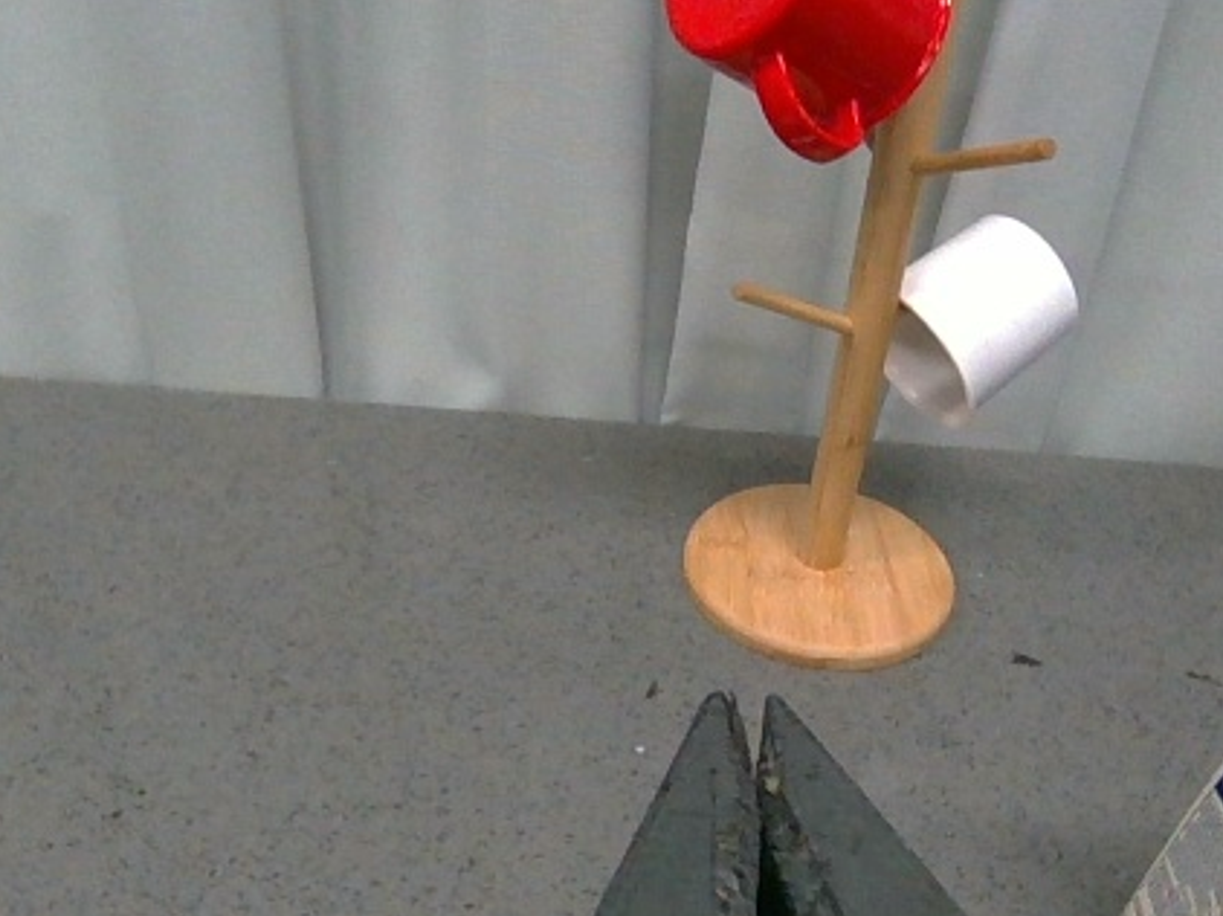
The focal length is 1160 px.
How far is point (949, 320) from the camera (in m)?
0.471
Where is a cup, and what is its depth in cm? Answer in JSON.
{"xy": [986, 302], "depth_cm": 47.4}
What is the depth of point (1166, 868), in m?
0.366
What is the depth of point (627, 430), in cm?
67.1
